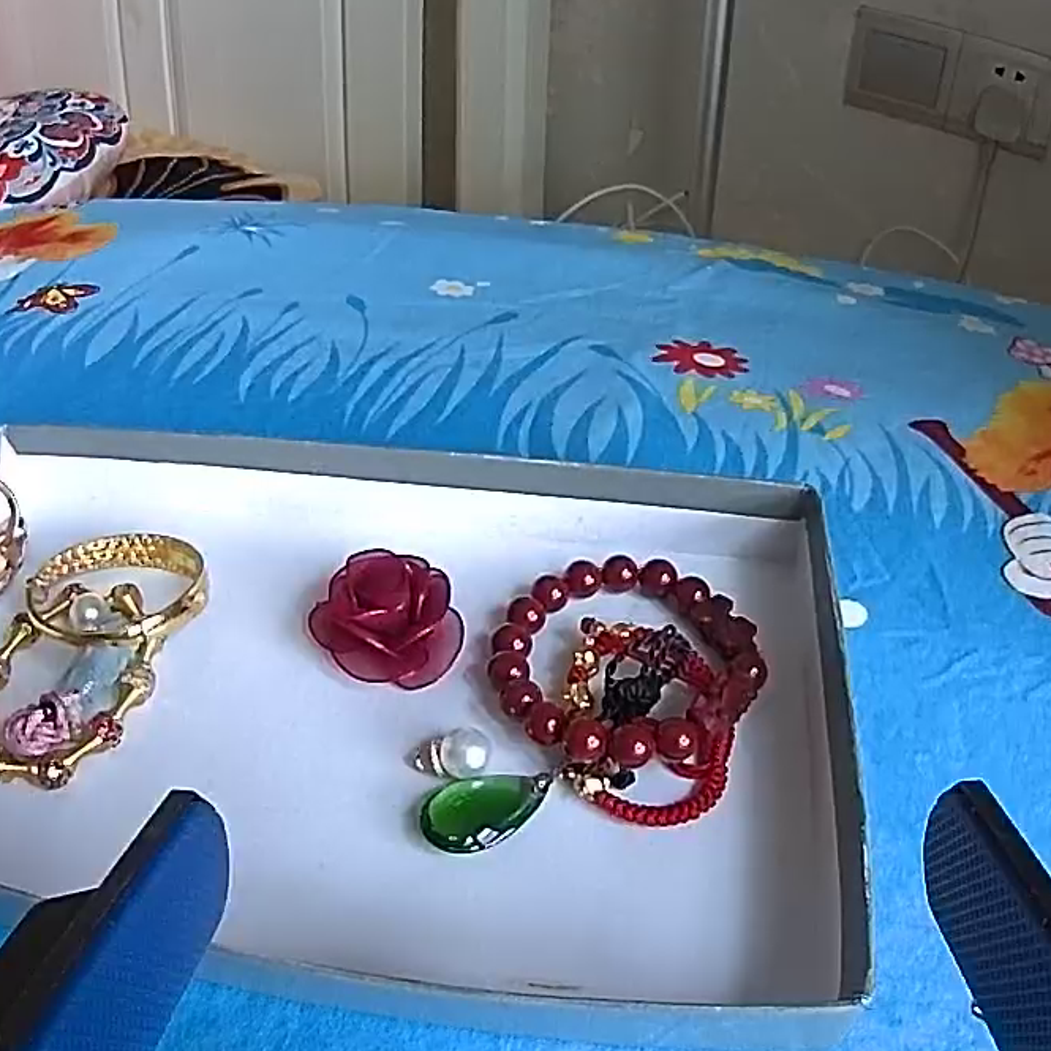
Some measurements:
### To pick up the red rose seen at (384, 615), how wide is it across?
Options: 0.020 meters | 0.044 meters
0.044 meters

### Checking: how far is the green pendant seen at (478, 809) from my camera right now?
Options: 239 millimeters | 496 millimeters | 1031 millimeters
239 millimeters

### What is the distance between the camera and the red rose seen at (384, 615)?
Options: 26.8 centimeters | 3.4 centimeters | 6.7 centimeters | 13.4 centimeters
26.8 centimeters

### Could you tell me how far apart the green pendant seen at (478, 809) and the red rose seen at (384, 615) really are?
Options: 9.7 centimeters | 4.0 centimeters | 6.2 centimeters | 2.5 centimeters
6.2 centimeters

